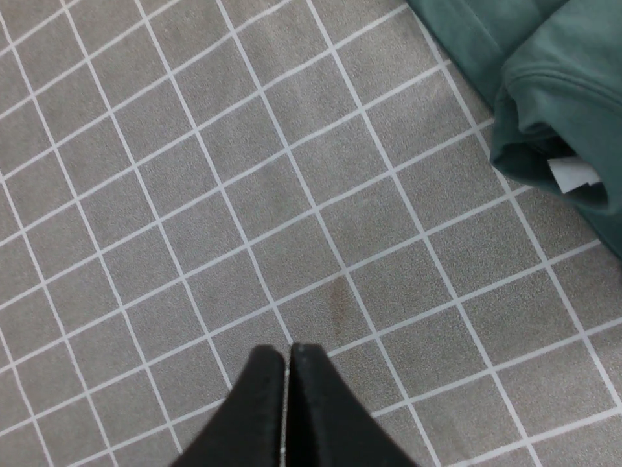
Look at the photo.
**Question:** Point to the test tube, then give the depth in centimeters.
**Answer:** not visible

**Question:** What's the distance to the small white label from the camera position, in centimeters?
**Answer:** 27.5

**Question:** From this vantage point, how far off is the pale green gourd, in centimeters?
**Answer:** no pale green gourd visible

